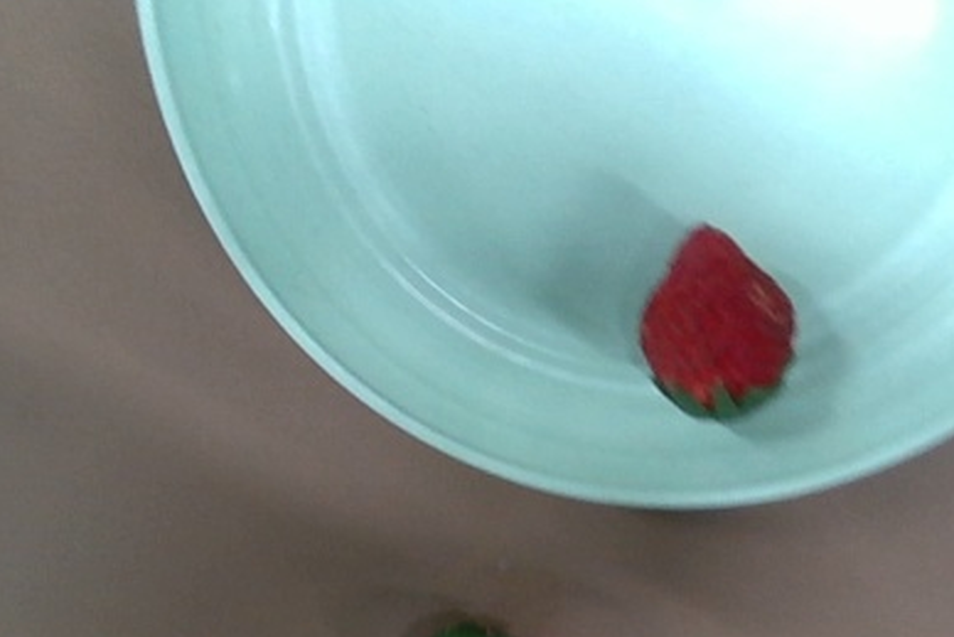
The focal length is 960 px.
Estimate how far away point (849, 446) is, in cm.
19.8
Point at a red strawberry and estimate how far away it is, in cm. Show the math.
Pixel: (714, 320)
Opposite edges: (658, 385), (767, 275)
Size in pixels = √((767 − 658)² + (385 − 275)²) = 155 px
Actual size ≈ 3.0 cm
Distance from the camera = focal length × actual size / size in pixels = 960 × 3.0 / 155 = 18.6 cm
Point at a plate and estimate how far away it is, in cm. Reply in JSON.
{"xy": [463, 75], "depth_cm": 19.5}
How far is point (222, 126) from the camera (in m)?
0.19
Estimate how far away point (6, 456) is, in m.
0.25
